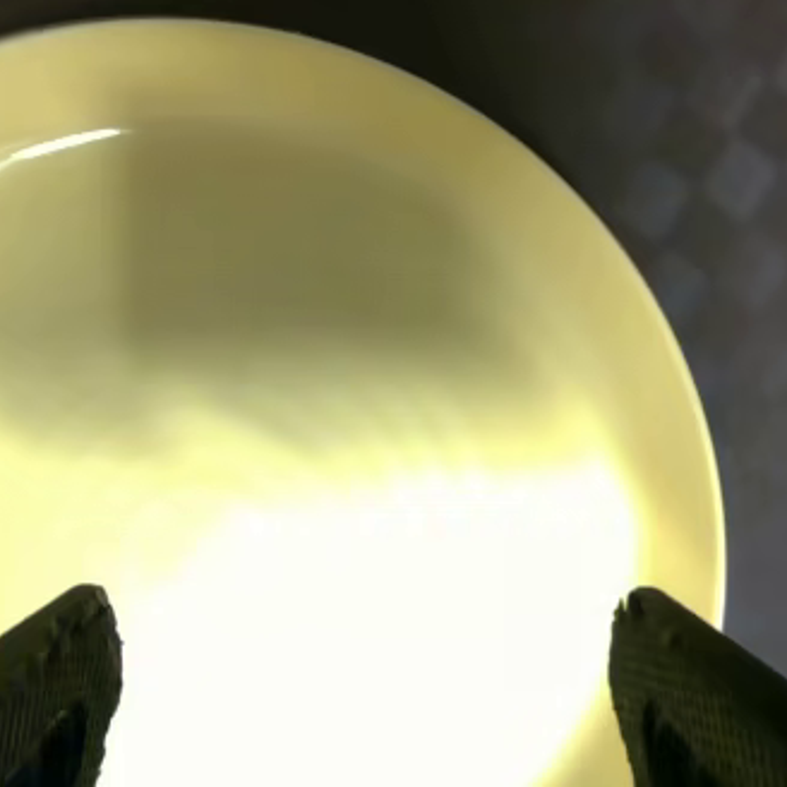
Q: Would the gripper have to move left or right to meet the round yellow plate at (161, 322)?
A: left
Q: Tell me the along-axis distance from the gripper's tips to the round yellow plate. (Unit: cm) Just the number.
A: 6.1
